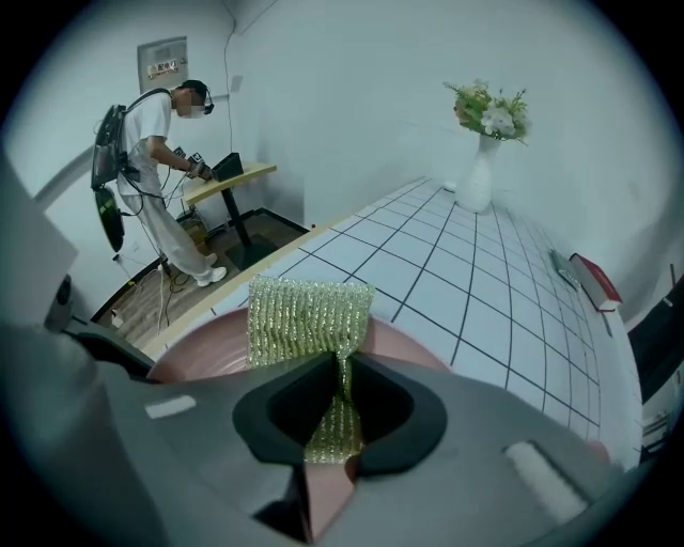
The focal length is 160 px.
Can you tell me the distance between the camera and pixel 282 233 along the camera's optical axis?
1564 millimetres

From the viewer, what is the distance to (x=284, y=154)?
109.2 centimetres

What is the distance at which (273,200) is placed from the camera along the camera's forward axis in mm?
1579

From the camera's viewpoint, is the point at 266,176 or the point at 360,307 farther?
the point at 266,176

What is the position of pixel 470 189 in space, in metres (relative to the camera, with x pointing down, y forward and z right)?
(-0.218, 0.322, 0.330)

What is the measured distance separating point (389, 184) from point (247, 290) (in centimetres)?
84.6

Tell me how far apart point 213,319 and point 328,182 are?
44.04 inches

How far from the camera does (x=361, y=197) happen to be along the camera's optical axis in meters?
0.920

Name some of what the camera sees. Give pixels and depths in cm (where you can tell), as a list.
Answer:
- person (148,160)
- plate (204,347): 10.3 cm
- cloth (311,315): 11.5 cm

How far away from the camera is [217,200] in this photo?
1.402 metres

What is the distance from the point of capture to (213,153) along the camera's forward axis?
3.683 ft

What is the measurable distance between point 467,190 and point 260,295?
50.3cm

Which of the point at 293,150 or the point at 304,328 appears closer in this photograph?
the point at 304,328

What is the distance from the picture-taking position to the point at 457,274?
19.5 cm

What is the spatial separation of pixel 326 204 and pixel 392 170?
57.3 centimetres

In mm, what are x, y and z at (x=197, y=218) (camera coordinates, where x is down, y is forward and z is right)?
(-586, 1304, -1531)

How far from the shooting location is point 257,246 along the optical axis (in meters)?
1.387

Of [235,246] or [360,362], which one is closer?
[360,362]
